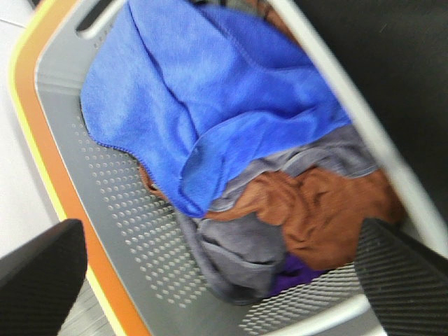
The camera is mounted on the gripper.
Question: Is the grey cloth at [238, 248] to your left, gripper-wise?
Answer: No

Question: Does the brown cloth at [315, 211] appear on the right-hand side relative to the gripper?
Answer: Yes

Question: how much to move the arm left or right and up or down so it lines up with the blue towel at [211, 92]
(Unit: centimetres)
Answer: 0.8 left / 0.4 up

Question: How much reach is still needed along the approach axis to get level with the brown cloth at [315, 211] in centimetres? Number only.
Answer: 20.9

Question: Is the gripper going to be short of the grey cloth at [238, 248] even after moving 12 cm in the direction it points?
Answer: Yes

Question: For the gripper to line up with the grey cloth at [238, 248], what vertical move in the gripper's own frame is needed in centimetres?
Answer: 16.1 down

